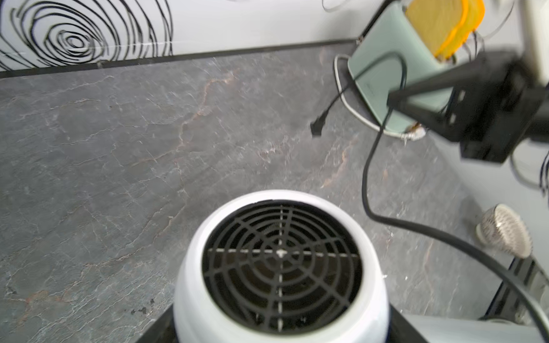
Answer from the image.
[request] In terms of distance to the camera, which is greater: the spot at <73, 290> or the spot at <489, 117>?
[reply] The spot at <73, 290>
[request] please estimate depth for the spot at <471, 264>
[reply] 18.3 inches
[request] The spot at <246, 45> — depth?
[reply] 20.3 inches
[request] does the camera sit more than 20 inches from the spot at <93, 157>
[reply] No
[request] How far off is the spot at <516, 135> from whoever took this picture?
[reply] 6.5 inches
[request] How far off is the spot at <474, 100> from whoever took this picture?
[reply] 7.3 inches
